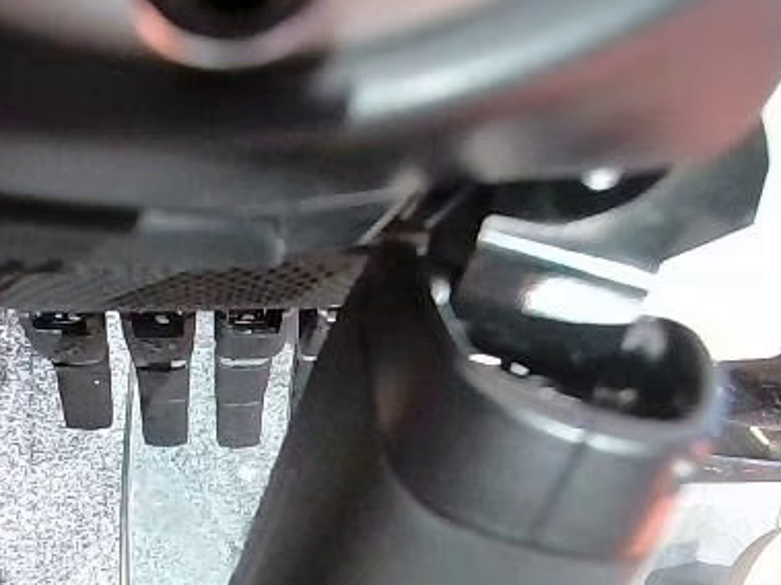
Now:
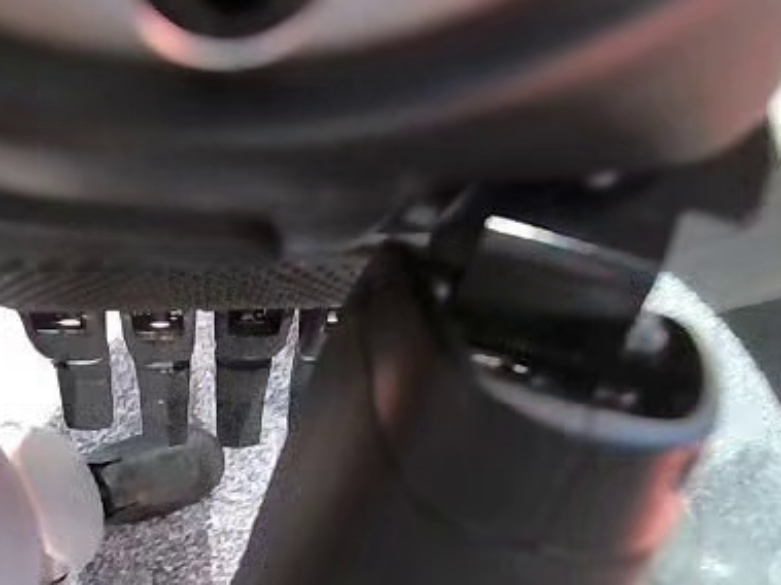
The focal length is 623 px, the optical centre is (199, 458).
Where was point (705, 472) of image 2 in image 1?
hidden
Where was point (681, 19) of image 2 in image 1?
on the gripper
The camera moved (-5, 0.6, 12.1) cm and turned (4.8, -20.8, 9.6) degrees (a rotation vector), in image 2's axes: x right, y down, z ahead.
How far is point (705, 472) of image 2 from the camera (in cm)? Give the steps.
In image 1: hidden, so can't triangulate
Depth ≈ 58.1 cm
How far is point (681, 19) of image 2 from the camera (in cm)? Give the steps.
In image 1: it moves with the camera, so can't triangulate
Depth ≈ 4.7 cm
